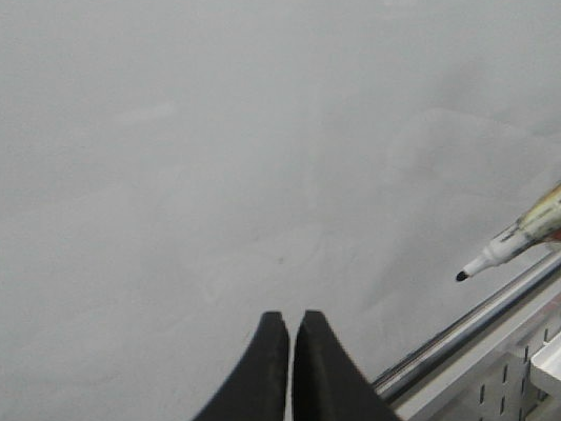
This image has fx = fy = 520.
1. please estimate depth for the spot at pixel <258, 253>
10.9 in
2. Is the spot at pixel <151, 403> nearer to the point the photo was taken from than the spot at pixel <408, 147>? Write 1 for yes and 0 for no.
1
3. Measure the straight-line distance from the spot at pixel <149, 223> to the spot at pixel <258, 253>.
2.5 in
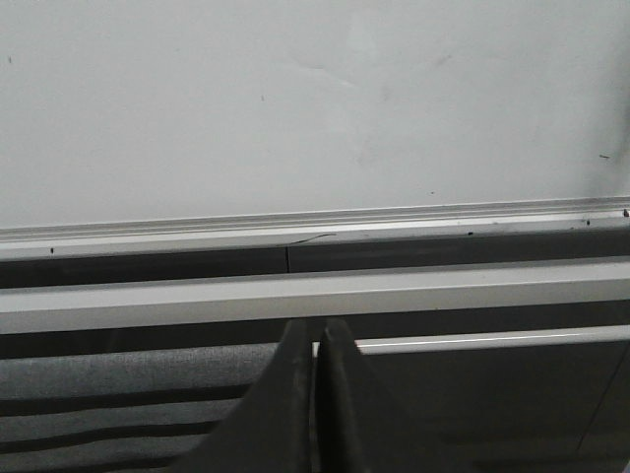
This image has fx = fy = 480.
4. please estimate depth for the spot at pixel <313, 194>
9.9 in
5. Is the spot at pixel <355, 243> nearer to the point the photo was taken from than the spot at pixel <111, 445>? Write 1 for yes and 0 for no.
1
6. Measure the straight-line distance from the spot at pixel <313, 194> to the spot at pixel <223, 447>.
7.6 in
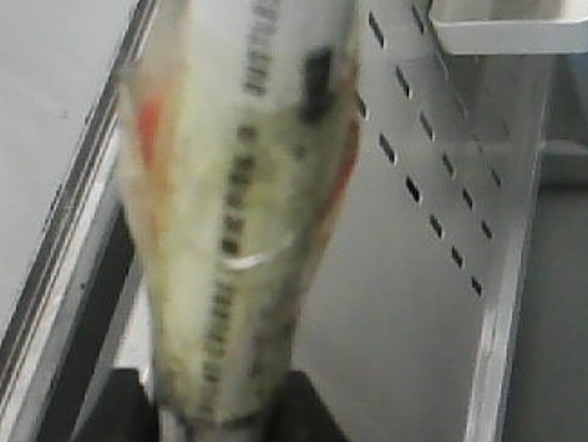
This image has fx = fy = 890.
7. please estimate depth for the spot at pixel <554, 17>
18.5 in
8. Is the spot at pixel <180, 131> nearer to the point the photo was taken from than the spot at pixel <442, 209>? Write 1 for yes and 0 for no.
1
9. Measure the straight-line distance from the spot at pixel <554, 17> to the spot at pixel <442, 209>.
4.7 in
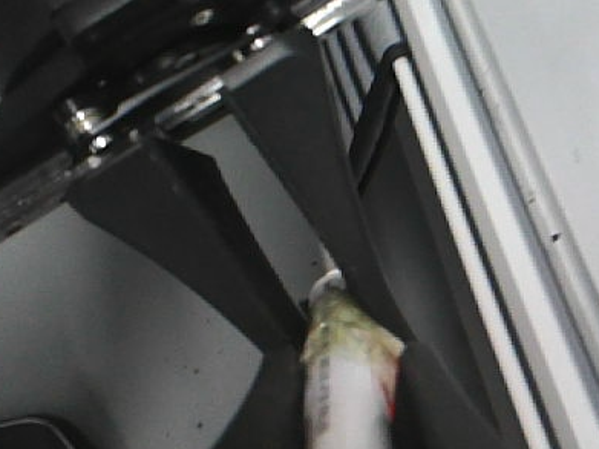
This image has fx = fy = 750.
10. please estimate depth for the spot at pixel <579, 39>
11.0 in
11. Is the spot at pixel <57, 348> nearer to the point the photo was taken from than the spot at pixel <158, 75>? Write 1 for yes and 0 for no.
0
12. Measure the straight-line distance from the spot at pixel <435, 446> to the spot at pixel <158, 75>.
3.9 in
